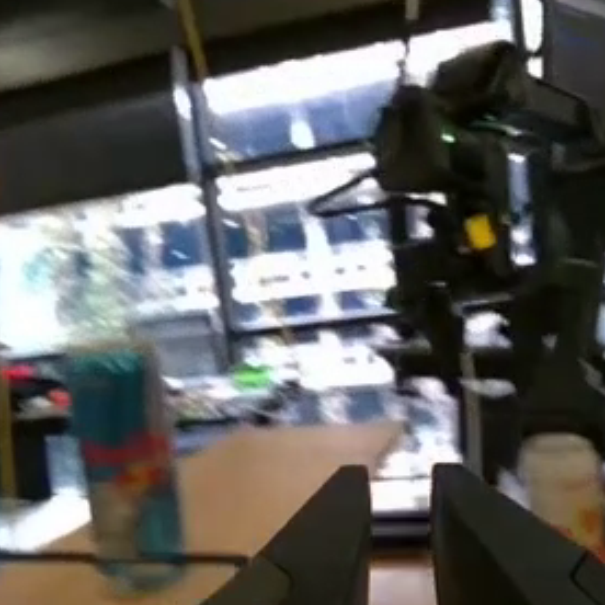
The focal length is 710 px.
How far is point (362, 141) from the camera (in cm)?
325.8
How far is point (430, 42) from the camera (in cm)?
309.2
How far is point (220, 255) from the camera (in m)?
3.45
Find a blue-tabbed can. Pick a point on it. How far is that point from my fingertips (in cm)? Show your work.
Where the fingertips would meet: pixel (394, 492), depth ≈ 11.0 cm
Blue-tabbed can: pixel (119, 417), depth ≈ 35.9 cm
Ahead = object depth - fingertip depth = 35.9 - 11.0 = 24.9 cm
Right of the fingertips ≈ -11.6 cm
Down from the fingertips ≈ 0.6 cm
Distance = sqrt(ahead^2 + right^2 + down^2) = sqrt(24.9^2 + (-11.6)^2 + 0.6^2) = 27.5 cm
